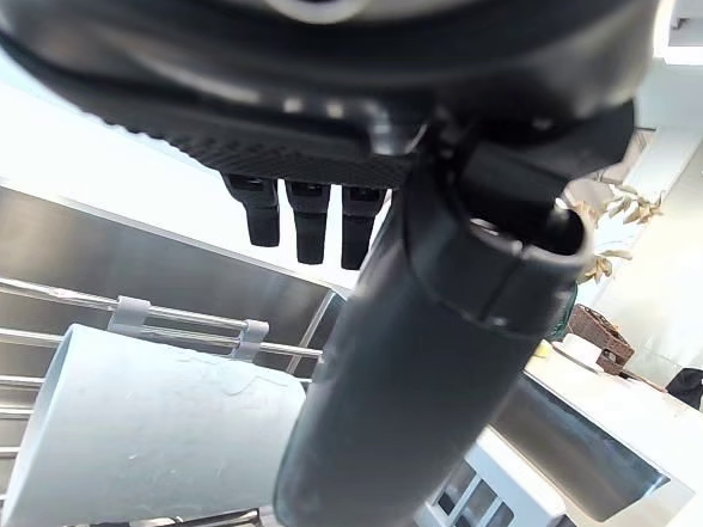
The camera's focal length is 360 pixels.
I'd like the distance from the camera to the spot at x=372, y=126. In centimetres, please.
6.3 centimetres.
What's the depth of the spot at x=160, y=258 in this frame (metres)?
0.313 metres.
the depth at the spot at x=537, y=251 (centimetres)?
6.5 centimetres.
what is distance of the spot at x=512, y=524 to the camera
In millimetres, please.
224 millimetres.
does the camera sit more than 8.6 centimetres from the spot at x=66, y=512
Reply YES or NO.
YES.
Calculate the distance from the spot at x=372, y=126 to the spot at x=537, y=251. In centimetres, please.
3.7 centimetres.
